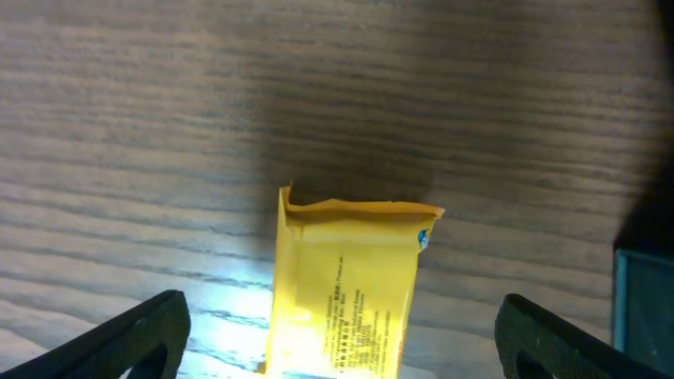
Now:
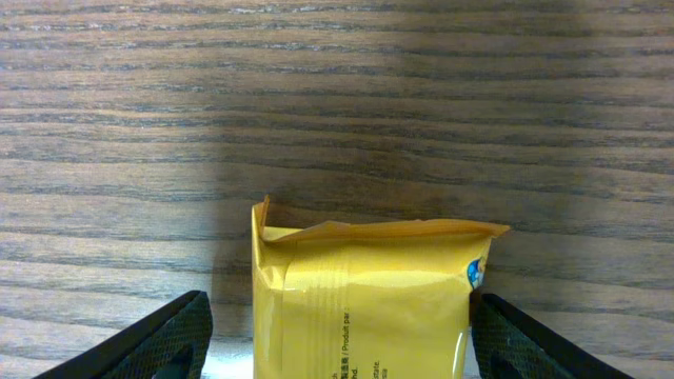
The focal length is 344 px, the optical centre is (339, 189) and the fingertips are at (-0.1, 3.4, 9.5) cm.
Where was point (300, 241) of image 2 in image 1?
[312, 212]
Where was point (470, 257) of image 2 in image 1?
[420, 228]
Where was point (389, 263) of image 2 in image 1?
[369, 229]
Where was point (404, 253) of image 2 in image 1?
[380, 223]
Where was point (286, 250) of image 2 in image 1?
[304, 217]
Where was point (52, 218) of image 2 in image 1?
[128, 188]
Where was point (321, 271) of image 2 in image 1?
[325, 231]
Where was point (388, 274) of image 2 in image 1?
[369, 235]
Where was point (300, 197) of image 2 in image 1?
[312, 187]
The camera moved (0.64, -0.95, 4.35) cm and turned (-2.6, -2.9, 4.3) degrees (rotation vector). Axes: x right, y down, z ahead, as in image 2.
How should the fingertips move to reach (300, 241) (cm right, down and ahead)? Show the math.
Match in image 1: (312, 212)
Lens distortion: small
Corrected for the turn = (312, 212) rotated by (2.6, 2.9, -4.3) degrees = (331, 198)
Parallax in y = 198 − 241 = -43 px
Pixels from centre = 198 − 189 = 9 px
Depth = (focal length × move down − pixels from centre × move ahead) ÷ parallax = (344 × (-0.95) − 9 × 4.35) ÷ (-43) = (-326.8 − 39.15) ÷ (-43) = -365.95 ÷ (-43) = 8.5 cm
Right of the camera = (x − centre x) × depth ÷ focal length = (300 − 339) × 8.5 ÷ 344 = -1.0 cm
Down from the camera = (y − centre y) × depth ÷ focal length = (241 − 189) × 8.5 ÷ 344 = 1.3 cm
From the fingertips = (right, down, depth) − fingertips = (-1.0, 1.3, 8.5) − (-0.1, 3.4, 9.5) = (-0.9, -2.1, -1.0) cm
Between the fingers? no
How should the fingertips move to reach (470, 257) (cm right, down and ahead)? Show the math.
Match in image 1: (420, 228)
Lens distortion: small
Corrected for the turn = (420, 228) rotated by (2.6, 2.9, -4.3) degrees = (440, 206)
Parallax in y = 206 − 257 = -51 px
Pixels from centre = 206 − 189 = 17 px
Depth = (focal length × move down − pixels from centre × move ahead) ÷ parallax = (344 × (-0.95) − 17 × 4.35) ÷ (-51) = (-326.8 − 73.95) ÷ (-51) = -400.75 ÷ (-51) = 7.9 cm
Right of the camera = (x − centre x) × depth ÷ focal length = (470 − 339) × 7.9 ÷ 344 = 3.0 cm
Down from the camera = (y − centre y) × depth ÷ focal length = (257 − 189) × 7.9 ÷ 344 = 1.6 cm
From the fingertips = (right, down, depth) − fingertips = (3.0, 1.6, 7.9) − (-0.1, 3.4, 9.5) = (3.1, -1.8, -1.6) cm
Between the fingers? no
